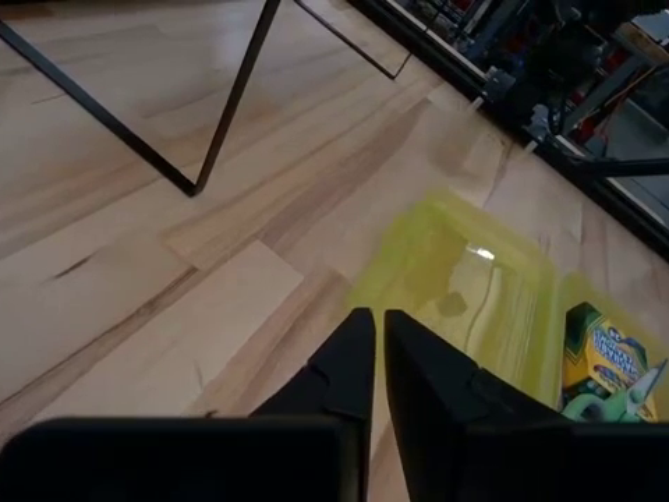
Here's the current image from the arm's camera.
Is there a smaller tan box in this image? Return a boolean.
false
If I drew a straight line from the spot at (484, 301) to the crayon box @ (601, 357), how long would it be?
about 0.099 metres
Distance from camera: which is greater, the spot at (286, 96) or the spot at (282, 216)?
the spot at (286, 96)
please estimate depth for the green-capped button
The camera can't see the green-capped button from here.
